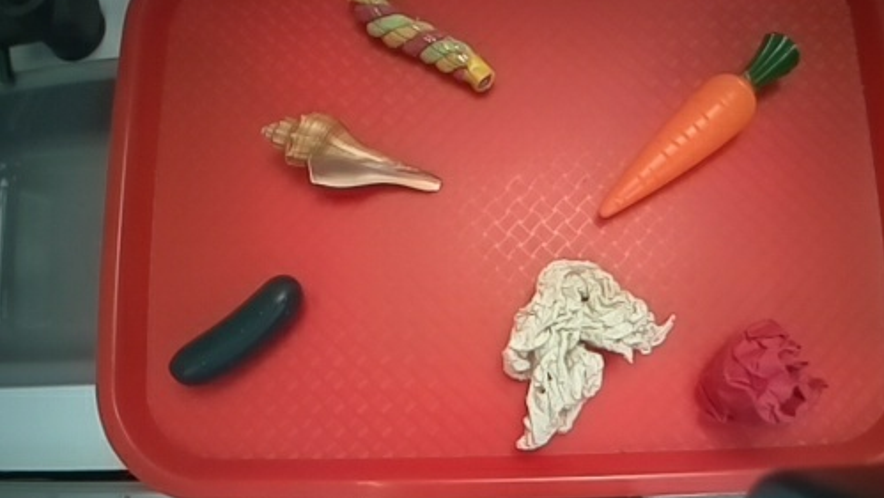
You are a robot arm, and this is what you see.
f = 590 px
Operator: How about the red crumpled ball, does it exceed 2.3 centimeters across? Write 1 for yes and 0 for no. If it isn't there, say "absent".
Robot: 1
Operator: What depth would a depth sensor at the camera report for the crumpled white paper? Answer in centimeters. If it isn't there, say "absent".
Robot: ~26.4 centimeters
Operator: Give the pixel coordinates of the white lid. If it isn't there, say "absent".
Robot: absent
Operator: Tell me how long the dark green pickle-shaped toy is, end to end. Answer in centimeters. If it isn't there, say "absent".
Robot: ~7.2 centimeters
